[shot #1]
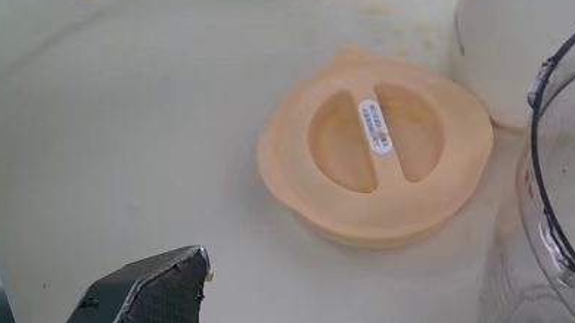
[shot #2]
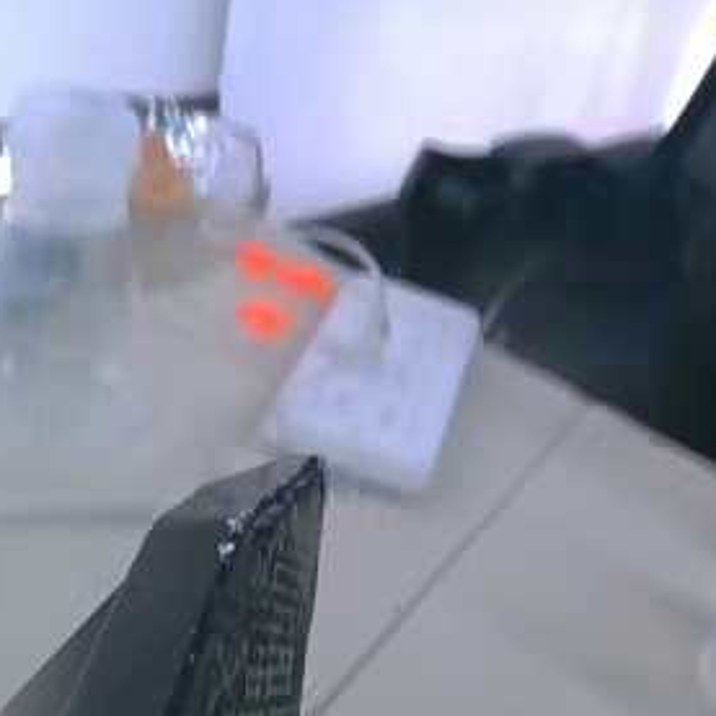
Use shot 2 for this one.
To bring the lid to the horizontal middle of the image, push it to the right.
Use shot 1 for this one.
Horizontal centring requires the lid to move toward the left.
